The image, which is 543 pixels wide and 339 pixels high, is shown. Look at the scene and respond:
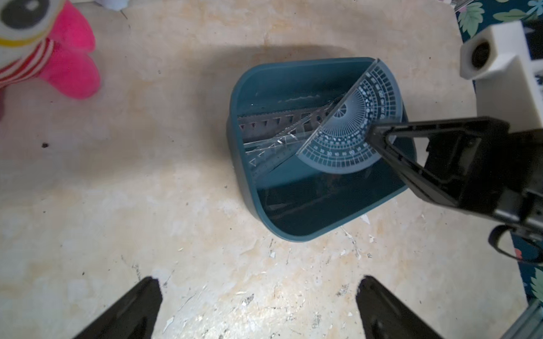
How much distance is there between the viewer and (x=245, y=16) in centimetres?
27.8

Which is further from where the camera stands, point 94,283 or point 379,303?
point 94,283

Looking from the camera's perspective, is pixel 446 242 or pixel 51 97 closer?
pixel 51 97

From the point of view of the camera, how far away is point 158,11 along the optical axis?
229 millimetres

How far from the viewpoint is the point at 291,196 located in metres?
0.268

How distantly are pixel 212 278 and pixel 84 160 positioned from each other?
162 mm

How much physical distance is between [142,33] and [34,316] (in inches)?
10.19

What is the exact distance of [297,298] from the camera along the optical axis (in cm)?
26.0

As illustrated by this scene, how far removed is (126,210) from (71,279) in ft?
0.212

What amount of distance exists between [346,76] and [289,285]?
264mm

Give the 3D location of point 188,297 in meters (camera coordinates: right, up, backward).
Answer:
(-0.084, -0.121, -0.207)

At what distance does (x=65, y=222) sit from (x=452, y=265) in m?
0.589

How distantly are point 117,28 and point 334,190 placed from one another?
0.312m

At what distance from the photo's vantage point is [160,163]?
0.210m

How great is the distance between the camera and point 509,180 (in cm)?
13.0

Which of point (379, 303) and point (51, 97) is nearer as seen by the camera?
point (379, 303)

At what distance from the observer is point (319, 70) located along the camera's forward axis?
246mm

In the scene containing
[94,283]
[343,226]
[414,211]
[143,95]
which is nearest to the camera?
[94,283]

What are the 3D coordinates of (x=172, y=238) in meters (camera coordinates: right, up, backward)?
(-0.100, -0.065, -0.207)

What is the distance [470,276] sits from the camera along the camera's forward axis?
17.18 inches

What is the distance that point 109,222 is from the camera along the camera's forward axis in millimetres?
186

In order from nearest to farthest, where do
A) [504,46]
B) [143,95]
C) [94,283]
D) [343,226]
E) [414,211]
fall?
[504,46]
[94,283]
[143,95]
[343,226]
[414,211]

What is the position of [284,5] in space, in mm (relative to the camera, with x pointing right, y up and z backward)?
(19, 230, -312)
